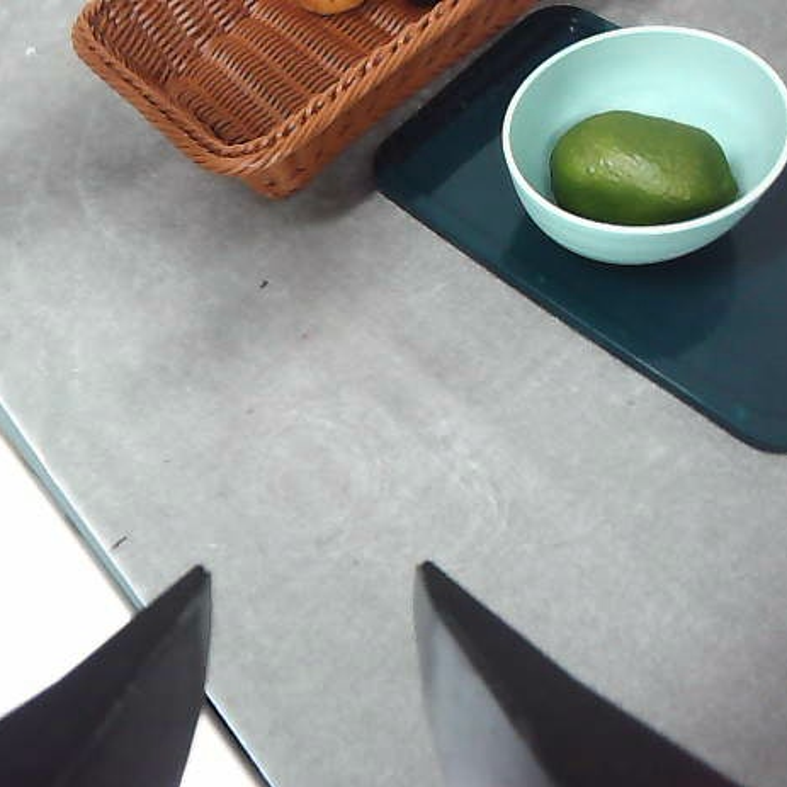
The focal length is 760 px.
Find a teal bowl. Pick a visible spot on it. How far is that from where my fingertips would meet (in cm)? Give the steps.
Where the fingertips would meet: at (315, 589), depth ~ 12.3 cm
Teal bowl: at (670, 72), depth ~ 36.8 cm
Ahead = object depth - fingertip depth = 36.8 - 12.3 = 24.5 cm
Right of the fingertips ~ 17.2 cm
Down from the fingertips ~ -18.9 cm
Total distance = sqrt(ahead**2 + right**2 + down**2) = sqrt(24.5**2 + 17.2**2 + (-18.9)**2) = 35.4 cm
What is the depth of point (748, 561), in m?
0.31
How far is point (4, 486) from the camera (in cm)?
40.7
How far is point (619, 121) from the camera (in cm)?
34.5
